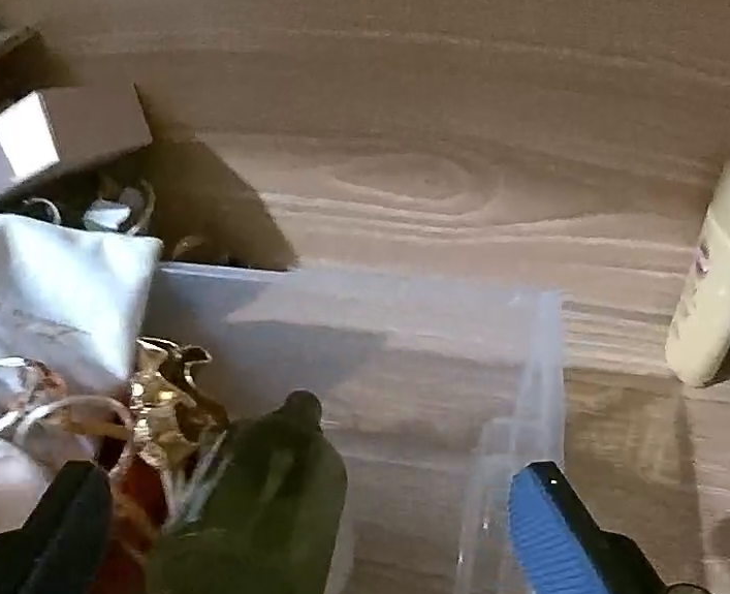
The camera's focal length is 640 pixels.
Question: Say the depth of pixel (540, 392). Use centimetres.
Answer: 17.6

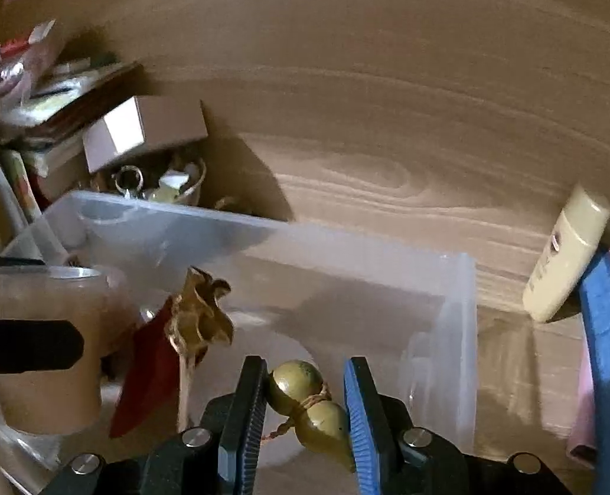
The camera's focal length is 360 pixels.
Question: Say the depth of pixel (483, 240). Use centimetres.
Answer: 25.7

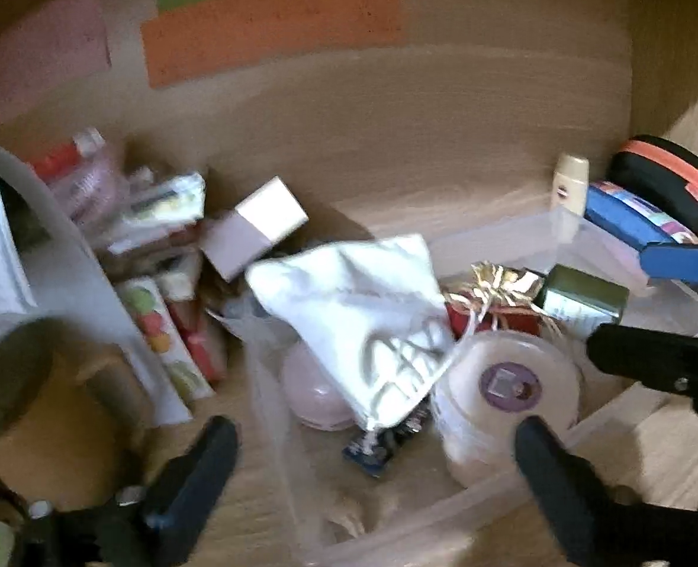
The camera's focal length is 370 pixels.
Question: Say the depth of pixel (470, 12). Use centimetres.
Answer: 25.5

